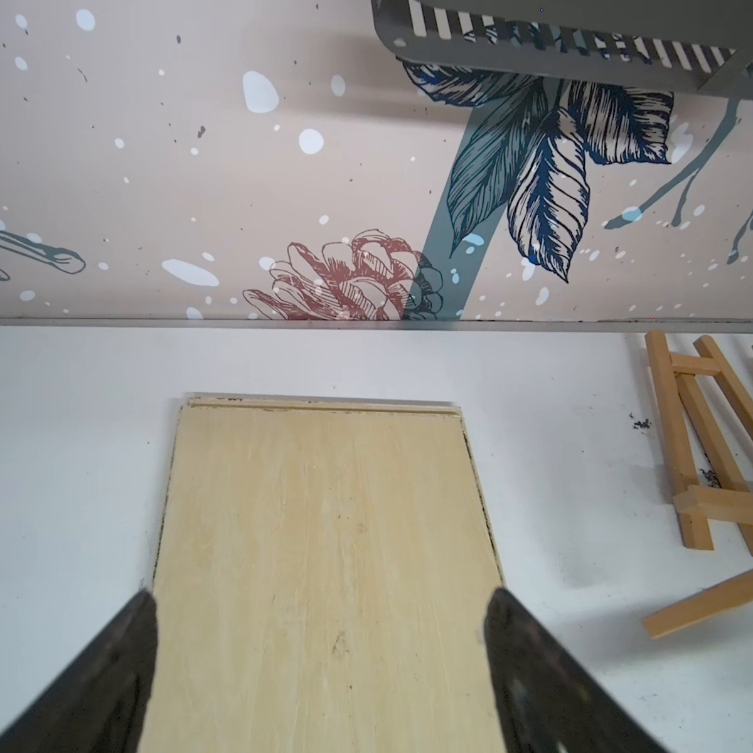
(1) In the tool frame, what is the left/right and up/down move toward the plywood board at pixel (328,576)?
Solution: It's 0.8 cm to the right and 21.8 cm down in the gripper's frame.
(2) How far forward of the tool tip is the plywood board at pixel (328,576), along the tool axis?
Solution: 18.1 cm more.
